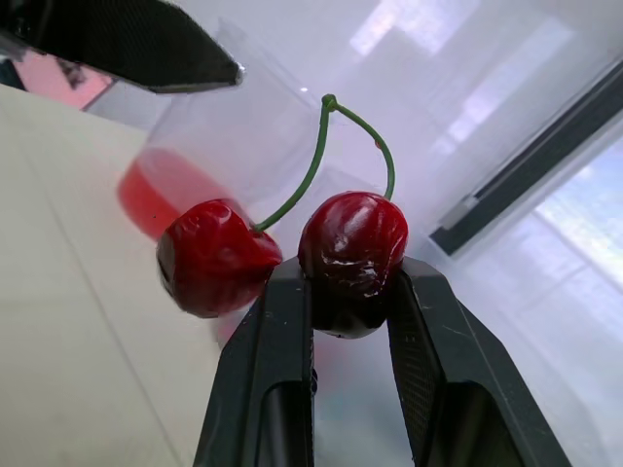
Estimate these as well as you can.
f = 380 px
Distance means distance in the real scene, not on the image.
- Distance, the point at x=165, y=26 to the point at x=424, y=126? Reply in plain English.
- distance from the point at x=165, y=26 to the point at x=424, y=126 is roughly 690 mm
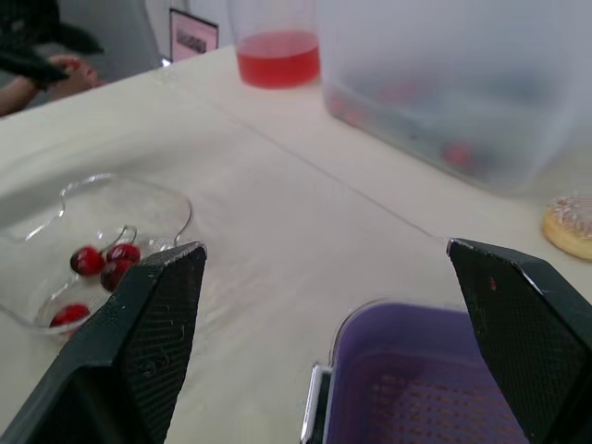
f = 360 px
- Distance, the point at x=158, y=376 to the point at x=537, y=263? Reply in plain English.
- distance from the point at x=158, y=376 to the point at x=537, y=263 is roughly 78 mm
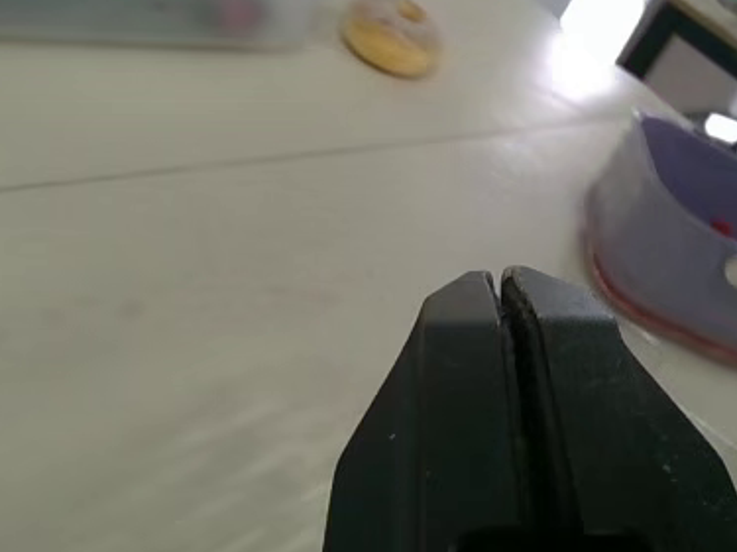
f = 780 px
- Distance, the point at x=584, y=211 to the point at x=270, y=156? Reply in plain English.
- distance from the point at x=584, y=211 to the point at x=270, y=156 is roughly 223 mm
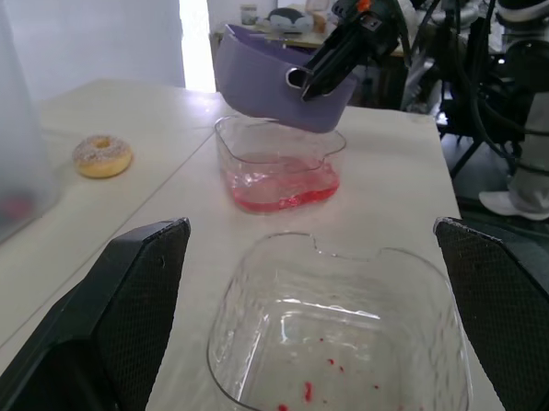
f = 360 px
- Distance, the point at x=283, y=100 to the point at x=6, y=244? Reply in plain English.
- distance from the point at x=283, y=100 to the point at x=6, y=244 is roughly 331 mm
